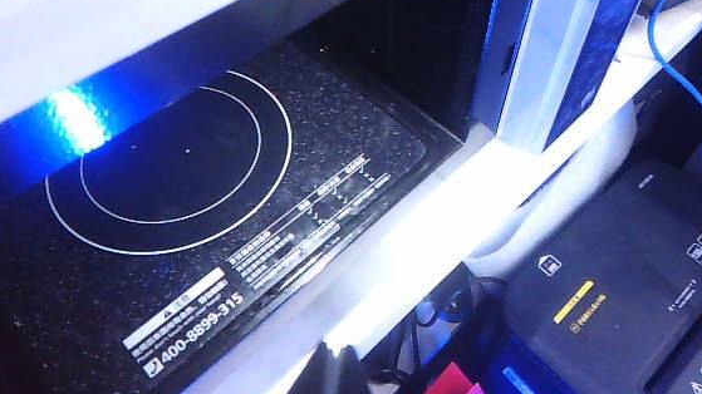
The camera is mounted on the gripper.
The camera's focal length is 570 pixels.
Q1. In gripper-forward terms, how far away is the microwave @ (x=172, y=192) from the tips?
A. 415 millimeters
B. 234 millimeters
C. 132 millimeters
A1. B. 234 millimeters

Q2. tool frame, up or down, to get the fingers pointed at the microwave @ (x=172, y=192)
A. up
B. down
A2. B. down

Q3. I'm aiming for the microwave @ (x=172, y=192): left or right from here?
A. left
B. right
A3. A. left

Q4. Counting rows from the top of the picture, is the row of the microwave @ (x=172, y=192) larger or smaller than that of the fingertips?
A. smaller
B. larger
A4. A. smaller

